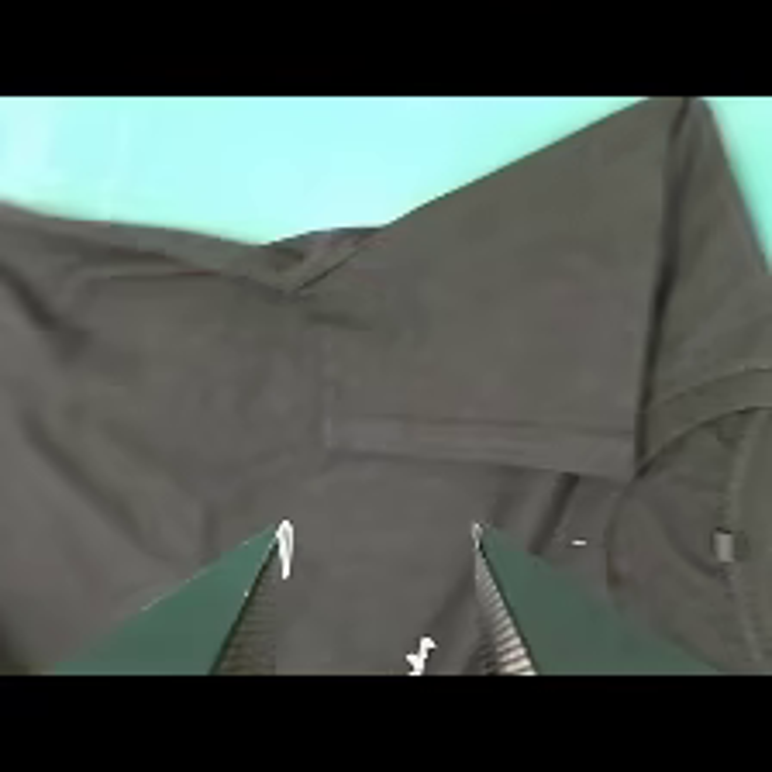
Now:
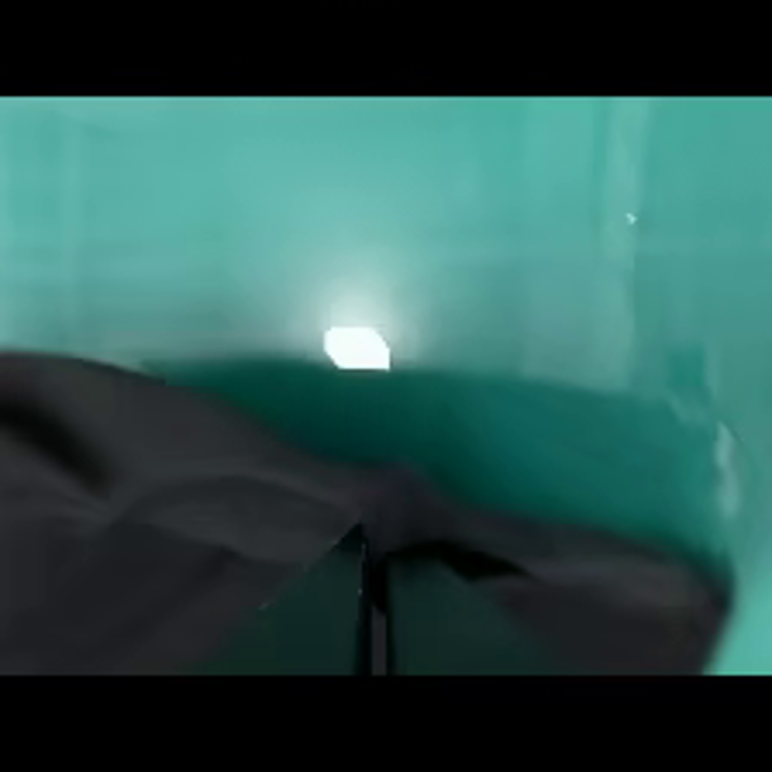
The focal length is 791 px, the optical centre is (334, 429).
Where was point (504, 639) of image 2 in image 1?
on the gripper
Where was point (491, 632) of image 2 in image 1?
on the gripper
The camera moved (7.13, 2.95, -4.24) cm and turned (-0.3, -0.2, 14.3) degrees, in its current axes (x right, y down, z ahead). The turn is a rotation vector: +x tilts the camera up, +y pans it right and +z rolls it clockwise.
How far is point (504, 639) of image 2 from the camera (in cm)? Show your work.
In image 1: it moves with the camera, so can't triangulate
Depth by eye ≈ 11.5 cm
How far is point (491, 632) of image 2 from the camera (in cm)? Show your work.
In image 1: it moves with the camera, so can't triangulate
Depth by eye ≈ 11.7 cm
